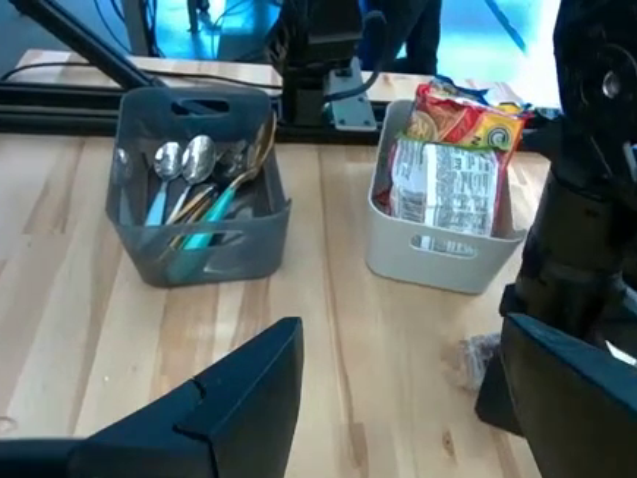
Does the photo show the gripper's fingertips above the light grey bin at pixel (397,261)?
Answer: no
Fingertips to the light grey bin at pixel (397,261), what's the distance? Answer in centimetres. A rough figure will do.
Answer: 32
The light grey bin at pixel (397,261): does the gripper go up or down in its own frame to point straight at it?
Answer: down
